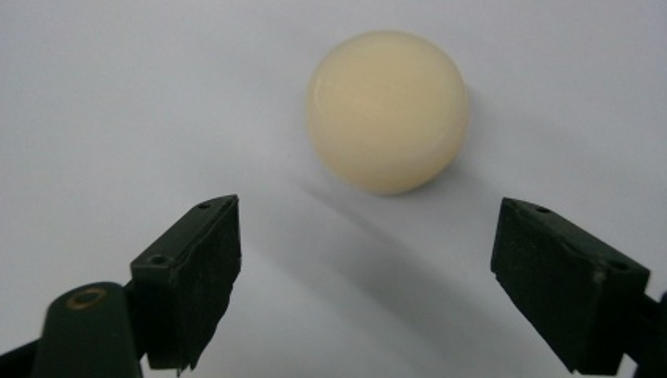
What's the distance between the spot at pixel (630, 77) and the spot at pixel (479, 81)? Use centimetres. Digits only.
6.8
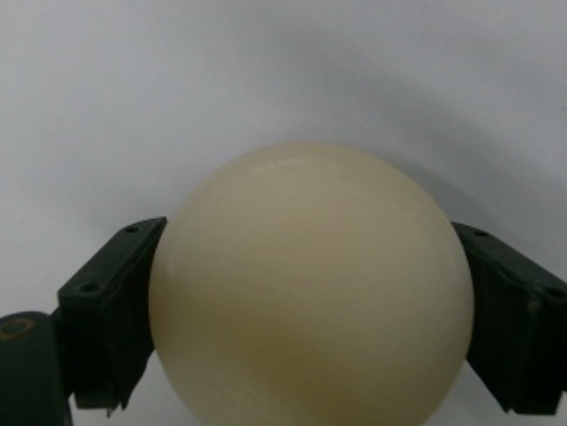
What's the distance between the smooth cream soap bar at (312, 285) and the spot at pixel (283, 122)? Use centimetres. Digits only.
5.1
